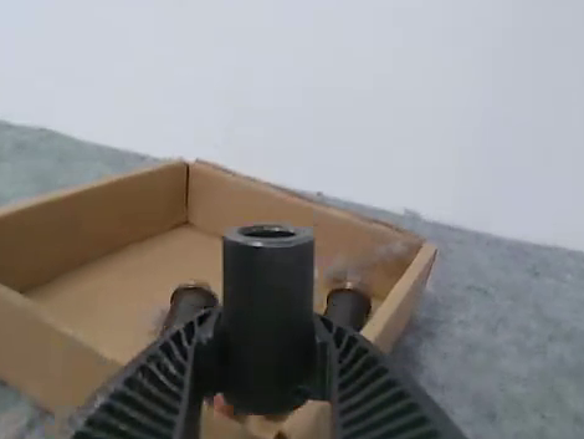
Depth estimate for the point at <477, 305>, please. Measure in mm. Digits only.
303
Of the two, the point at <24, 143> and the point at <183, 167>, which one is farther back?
point at <24, 143>
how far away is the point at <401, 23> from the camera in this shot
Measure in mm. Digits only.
361
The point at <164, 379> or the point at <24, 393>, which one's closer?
point at <164, 379>
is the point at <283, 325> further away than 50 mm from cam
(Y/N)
Y
